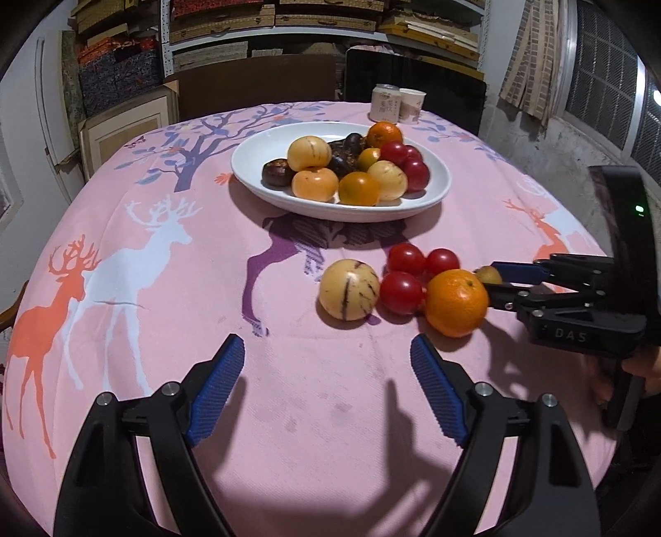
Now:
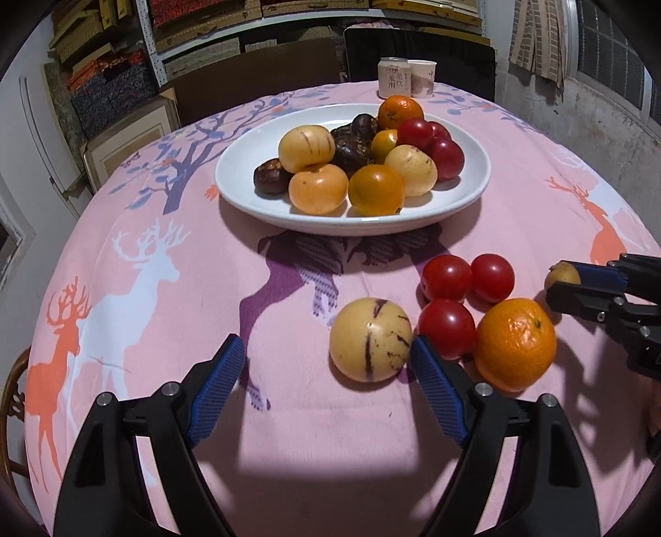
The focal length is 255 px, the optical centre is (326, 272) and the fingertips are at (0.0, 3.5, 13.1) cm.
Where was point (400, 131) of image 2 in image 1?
[382, 150]
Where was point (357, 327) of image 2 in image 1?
[340, 273]
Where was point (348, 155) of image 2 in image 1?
[339, 164]
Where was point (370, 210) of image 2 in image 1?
[353, 203]
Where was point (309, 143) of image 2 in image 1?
[313, 150]
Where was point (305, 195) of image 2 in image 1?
[305, 187]
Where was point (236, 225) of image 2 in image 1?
[244, 206]
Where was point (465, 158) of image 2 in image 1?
[431, 175]
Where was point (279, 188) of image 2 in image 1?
[282, 182]
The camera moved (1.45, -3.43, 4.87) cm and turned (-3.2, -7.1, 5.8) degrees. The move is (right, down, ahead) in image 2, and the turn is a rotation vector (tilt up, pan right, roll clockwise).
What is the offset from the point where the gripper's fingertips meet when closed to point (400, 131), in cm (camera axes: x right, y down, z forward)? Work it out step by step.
Match in image 1: (382, 150)
Lens distortion: too large to triangulate
Depth ≈ 17.3 cm
Right of the camera ≈ 5.9 cm
Down from the camera ≈ -11.2 cm
From the fingertips = (right, down, depth) - fingertips = (5.9, -11.2, 17.3) - (0.0, 3.5, 13.1) = (5.9, -14.7, 4.2) cm
Between the fingers? no
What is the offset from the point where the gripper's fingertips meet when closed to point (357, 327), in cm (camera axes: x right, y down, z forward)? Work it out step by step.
Match in image 1: (340, 273)
Lens distortion: small
With the camera's turn undone = (340, 273) rotated by (3.2, 7.1, -5.8) degrees = (371, 256)
Disparity in y = 256 - 327 = -71 px
Pixels from centre = 256 - 272 = -16 px
Depth = (focal length × move down - pixels from centre × move ahead) / disparity = (255 × (-3.43) - (-16) × 4.87) / (-71) = (-874.65 - (-77.92)) / (-71) = -796.73 / (-71) = 11.2 cm
Right of the camera = (x - centre x) × depth / focal length = (357 - 326) × 11.2 / 255 = 1.4 cm
Down from the camera = (y - centre y) × depth / focal length = (327 - 272) × 11.2 / 255 = 2.4 cm
From the fingertips = (right, down, depth) - fingertips = (1.4, 2.4, 11.2) - (0.0, 3.5, 13.1) = (1.4, -1.1, -1.9) cm
Between the fingers? maybe
